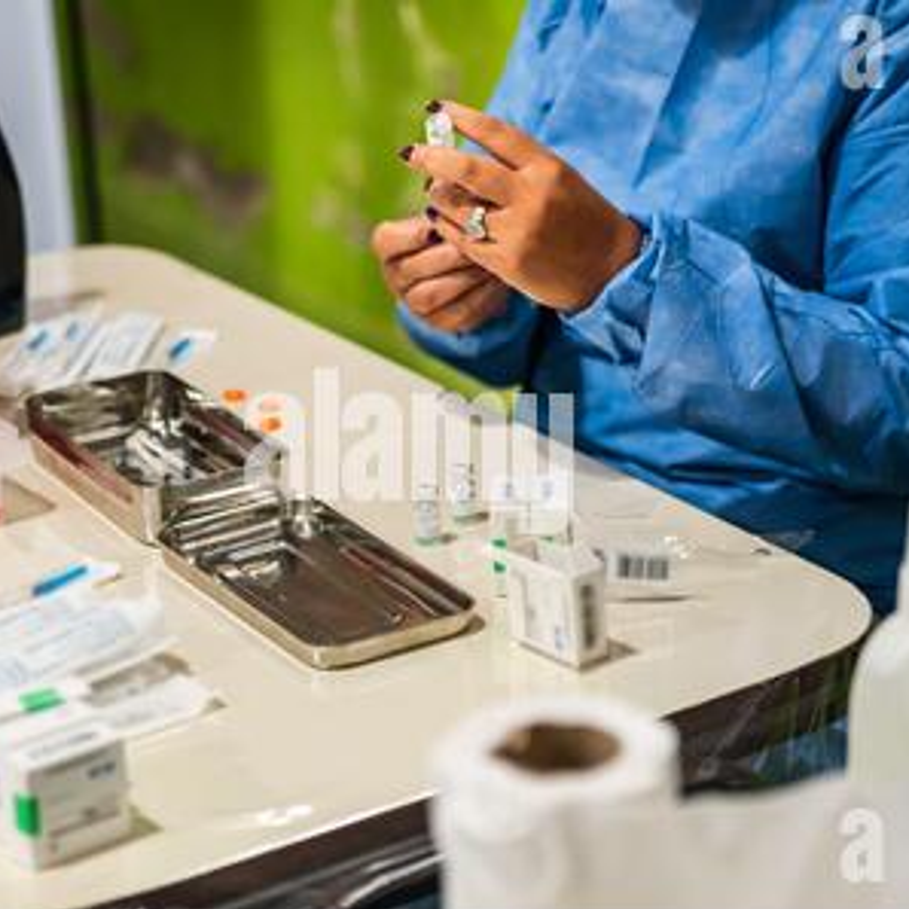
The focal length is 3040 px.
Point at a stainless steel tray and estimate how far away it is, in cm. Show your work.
Location: (312, 581)
Edge pixels: (166, 526), (465, 629)
Apparent span = √((465 - 166)² + (629 - 526)²) = 316 px
Actual span ≈ 18.4 cm
Depth = focal length · actual span / apparent span = 3040 · 18.4 / 316 = 177.0 cm
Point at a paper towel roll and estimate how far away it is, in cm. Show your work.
Location: (550, 803)
Edge pixels: (446, 876), (663, 724)
Apparent span = √((663 - 446)² + (876 - 724)²) = 265 px
Actual span ≈ 10.8 cm
Depth = focal length · actual span / apparent span = 3040 · 10.8 / 265 = 123.9 cm
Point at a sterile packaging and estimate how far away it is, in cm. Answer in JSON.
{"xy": [4, 660], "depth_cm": 161.8}
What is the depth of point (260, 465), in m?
1.860
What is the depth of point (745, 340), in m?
1.835
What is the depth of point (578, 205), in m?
1.821
